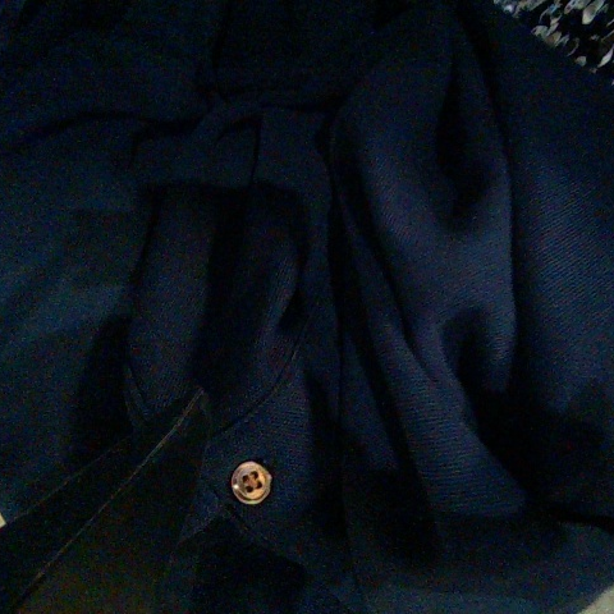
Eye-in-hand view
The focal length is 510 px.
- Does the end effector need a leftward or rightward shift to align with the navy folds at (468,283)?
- I'm going with right.
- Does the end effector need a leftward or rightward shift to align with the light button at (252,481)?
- I'm going with left.
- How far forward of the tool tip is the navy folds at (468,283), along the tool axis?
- 21 millimetres from the fingertips.
